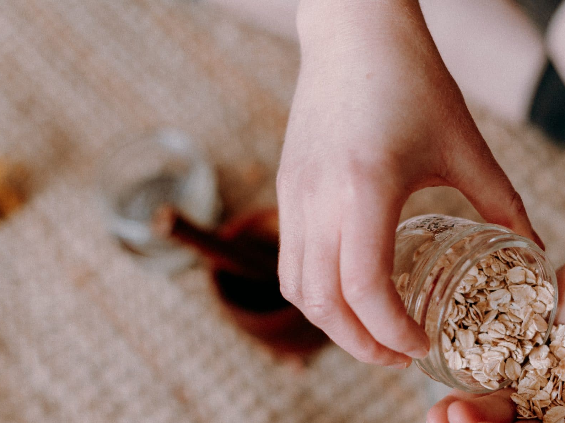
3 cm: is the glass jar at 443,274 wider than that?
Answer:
yes
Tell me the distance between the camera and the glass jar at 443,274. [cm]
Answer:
~30.7 cm
